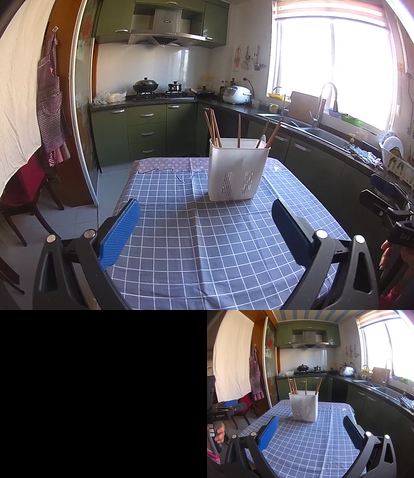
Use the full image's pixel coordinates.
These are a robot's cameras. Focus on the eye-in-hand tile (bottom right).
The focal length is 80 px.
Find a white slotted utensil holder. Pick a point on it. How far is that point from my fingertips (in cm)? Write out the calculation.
Where the fingertips would meet: at (310, 417), depth ≈ 12.9 cm
White slotted utensil holder: at (304, 405), depth ≈ 38.9 cm
Forward = object depth − fingertip depth = 38.9 − 12.9 = 26.0 cm
Right of the fingertips ≈ -2.7 cm
Down from the fingertips ≈ 1.5 cm
Distance = √(forward² + right² + down²) = √(26.0² + (-2.7)² + 1.5²) = 26.2 cm
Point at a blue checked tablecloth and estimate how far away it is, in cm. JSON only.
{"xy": [310, 439], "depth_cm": 30.6}
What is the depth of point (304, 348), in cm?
209.9
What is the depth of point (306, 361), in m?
2.24
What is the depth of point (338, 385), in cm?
143.1
